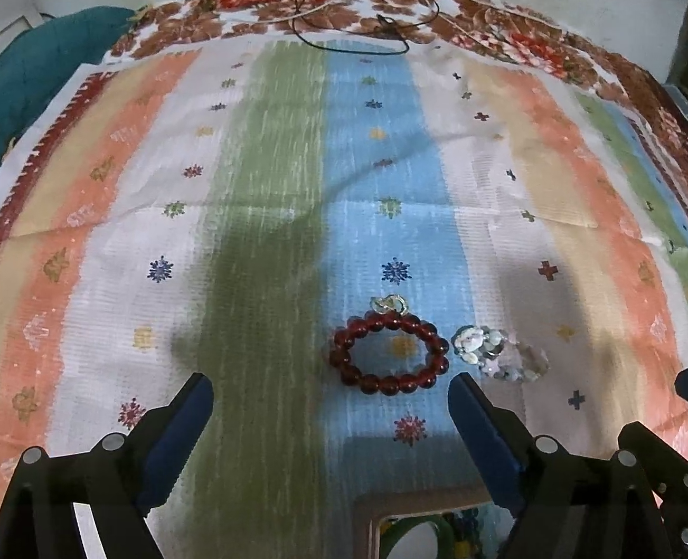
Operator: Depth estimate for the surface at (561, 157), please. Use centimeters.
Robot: 34.0 centimeters
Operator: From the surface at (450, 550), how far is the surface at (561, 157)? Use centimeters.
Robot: 44.6 centimeters
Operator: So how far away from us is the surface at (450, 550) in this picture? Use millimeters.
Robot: 144 millimeters
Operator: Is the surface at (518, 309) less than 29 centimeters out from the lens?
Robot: Yes
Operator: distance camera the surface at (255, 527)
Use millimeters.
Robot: 145 millimeters
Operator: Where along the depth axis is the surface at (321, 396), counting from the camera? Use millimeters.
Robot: 193 millimeters
